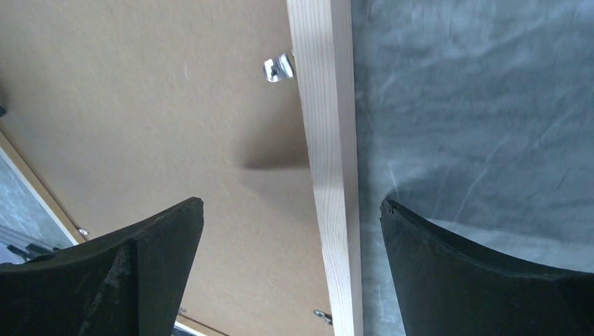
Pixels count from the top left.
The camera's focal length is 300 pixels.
Q1. Gripper pointing at the wood strip at [318, 17] with under 5 cm of offset from its axis?
A. No
B. Yes
A1. A

Q2. what is distance of the wood strip at [318, 17] to the camera
A. 4.7 cm
B. 9.9 cm
A2. B

